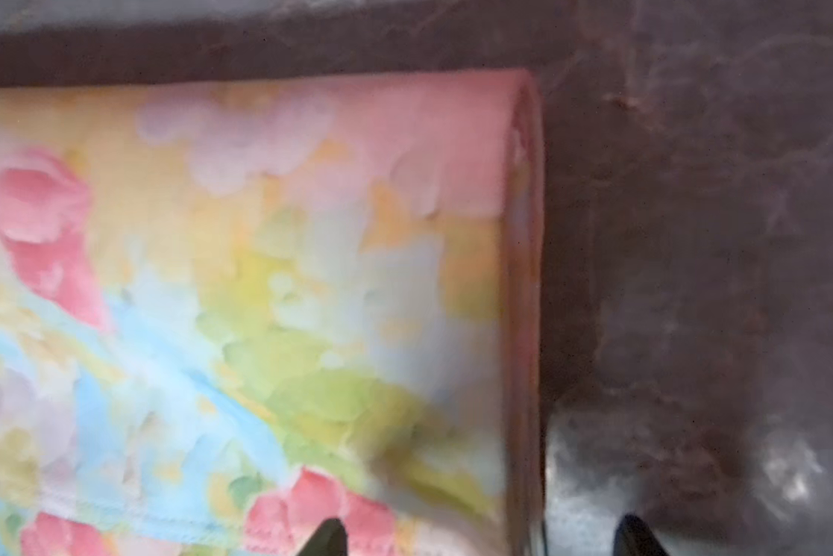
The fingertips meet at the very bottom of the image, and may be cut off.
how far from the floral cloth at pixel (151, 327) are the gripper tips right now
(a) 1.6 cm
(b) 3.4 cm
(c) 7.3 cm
c
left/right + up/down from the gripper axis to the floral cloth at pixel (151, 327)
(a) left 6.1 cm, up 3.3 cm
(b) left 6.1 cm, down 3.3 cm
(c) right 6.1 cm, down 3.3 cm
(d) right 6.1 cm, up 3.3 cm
a
